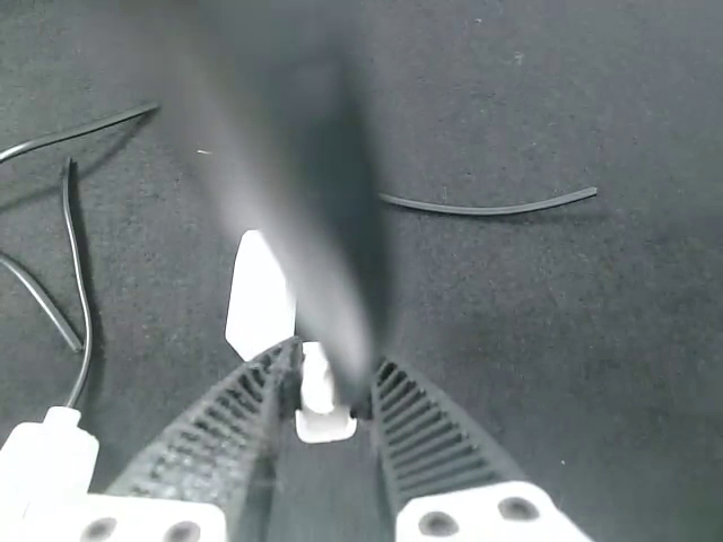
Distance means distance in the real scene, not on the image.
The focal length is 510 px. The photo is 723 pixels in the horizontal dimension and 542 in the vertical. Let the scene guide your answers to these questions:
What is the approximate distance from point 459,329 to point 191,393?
109 millimetres

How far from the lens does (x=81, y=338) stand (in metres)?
0.217

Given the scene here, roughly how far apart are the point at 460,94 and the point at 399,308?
10.8 centimetres

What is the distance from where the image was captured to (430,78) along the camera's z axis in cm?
24.7

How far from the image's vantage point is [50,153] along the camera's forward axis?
0.251 m

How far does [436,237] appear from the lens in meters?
0.218

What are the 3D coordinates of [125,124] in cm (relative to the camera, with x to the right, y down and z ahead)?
(-11.3, -6.8, 25.4)

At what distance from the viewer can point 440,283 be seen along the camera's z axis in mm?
211

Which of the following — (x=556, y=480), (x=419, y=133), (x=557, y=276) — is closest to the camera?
(x=556, y=480)

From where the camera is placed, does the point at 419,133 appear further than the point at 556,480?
Yes

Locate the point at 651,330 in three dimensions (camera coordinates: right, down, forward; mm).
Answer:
(113, 26, 197)

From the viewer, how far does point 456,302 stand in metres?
0.208

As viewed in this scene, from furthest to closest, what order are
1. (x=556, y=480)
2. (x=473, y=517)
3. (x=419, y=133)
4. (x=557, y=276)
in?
1. (x=419, y=133)
2. (x=557, y=276)
3. (x=556, y=480)
4. (x=473, y=517)

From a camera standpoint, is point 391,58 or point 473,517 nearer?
point 473,517

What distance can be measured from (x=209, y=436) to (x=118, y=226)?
0.173 meters

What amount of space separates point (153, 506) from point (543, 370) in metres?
0.159

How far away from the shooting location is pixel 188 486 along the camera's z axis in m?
0.079

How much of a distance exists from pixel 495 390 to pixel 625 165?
0.113 m

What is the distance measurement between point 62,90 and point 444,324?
0.226 meters

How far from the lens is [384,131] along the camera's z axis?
0.783 ft

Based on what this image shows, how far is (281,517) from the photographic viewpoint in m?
0.186

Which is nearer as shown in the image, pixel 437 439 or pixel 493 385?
pixel 437 439

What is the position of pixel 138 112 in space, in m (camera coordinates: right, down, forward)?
(-0.107, -0.075, 0.254)
